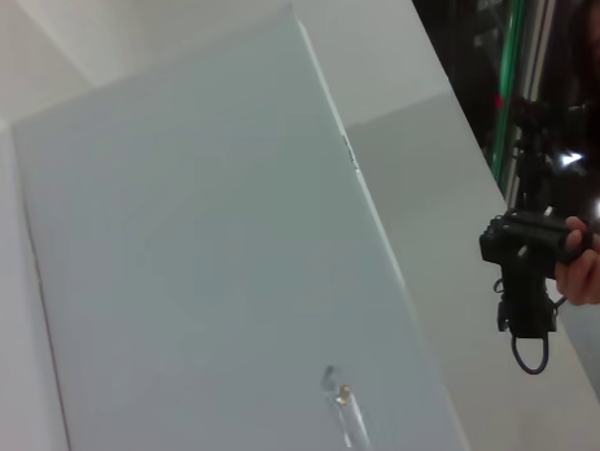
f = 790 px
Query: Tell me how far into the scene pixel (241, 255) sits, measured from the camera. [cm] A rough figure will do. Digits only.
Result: 87
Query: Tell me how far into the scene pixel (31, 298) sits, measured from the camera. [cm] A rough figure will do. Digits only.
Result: 88
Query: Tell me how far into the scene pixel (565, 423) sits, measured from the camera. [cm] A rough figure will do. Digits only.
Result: 178
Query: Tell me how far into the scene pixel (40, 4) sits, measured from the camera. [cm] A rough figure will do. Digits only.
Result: 138
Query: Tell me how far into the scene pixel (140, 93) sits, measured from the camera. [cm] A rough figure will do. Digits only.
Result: 96
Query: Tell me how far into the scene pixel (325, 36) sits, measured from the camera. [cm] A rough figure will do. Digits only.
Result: 221
